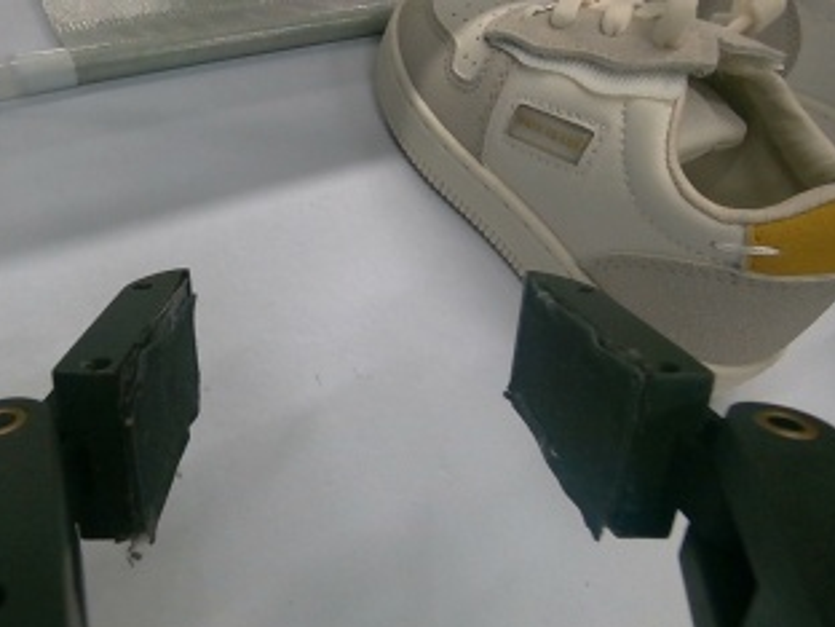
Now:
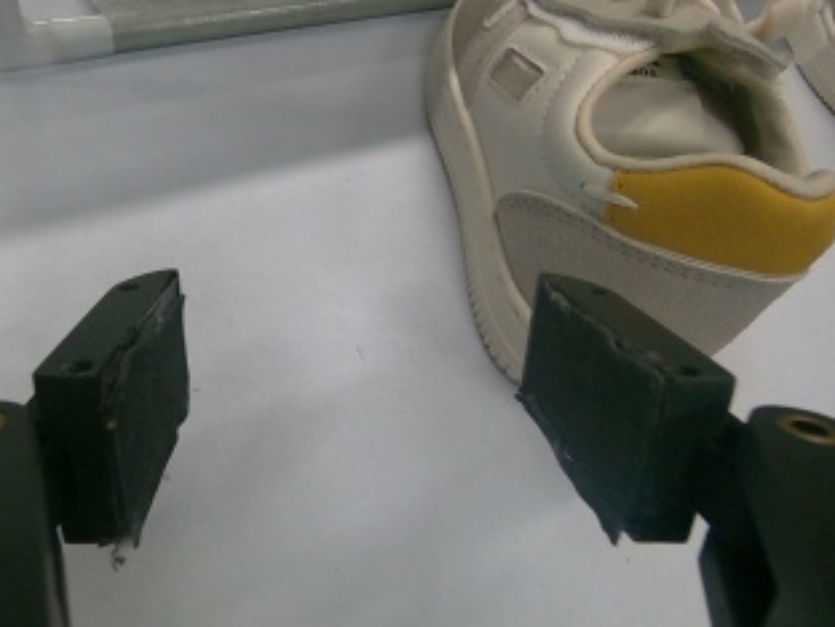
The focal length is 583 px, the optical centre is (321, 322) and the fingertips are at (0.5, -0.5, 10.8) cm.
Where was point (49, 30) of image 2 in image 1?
[11, 66]
